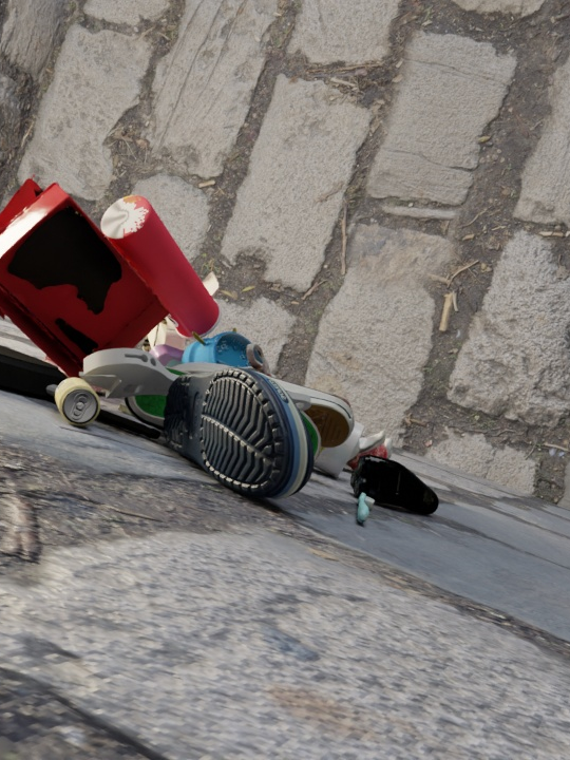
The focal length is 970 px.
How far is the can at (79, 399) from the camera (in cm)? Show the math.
Opposite edges: (77, 377), (77, 426)
Physical size parallel to the image plane ~ 4.8 cm
Size in the image = 426 - 377 = 49 px
Depth = focal length * physical size / size in the image = 970 * 4.8 / 49 = 95.0 cm
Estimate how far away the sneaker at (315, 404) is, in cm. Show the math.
Opposite edges: (184, 363), (339, 444)
Physical size parallel to the image plane ~ 21.4 cm
Size in the image = sqrt((339 - 184)**2 + (444 - 363)**2) = 175 px
Depth = focal length * physical size / size in the image = 970 * 21.4 / 175 = 118.6 cm
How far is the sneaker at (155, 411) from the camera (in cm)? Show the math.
Opposite edges: (124, 405), (320, 439)
Physical size parallel to the image plane ~ 23.0 cm
Size in the image = sqrt((320 - 124)**2 + (439 - 405)**2) = 199 px
Depth = focal length * physical size / size in the image = 970 * 23.0 / 199 = 112.1 cm
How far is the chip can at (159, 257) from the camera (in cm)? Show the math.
Opposite edges: (113, 202), (212, 328)
Physical size parallel to the image plane ~ 20.6 cm
Size in the image = sqrt((212 - 113)**2 + (328 - 202)**2) = 160 px
Depth = focal length * physical size / size in the image = 970 * 20.6 / 160 = 124.9 cm
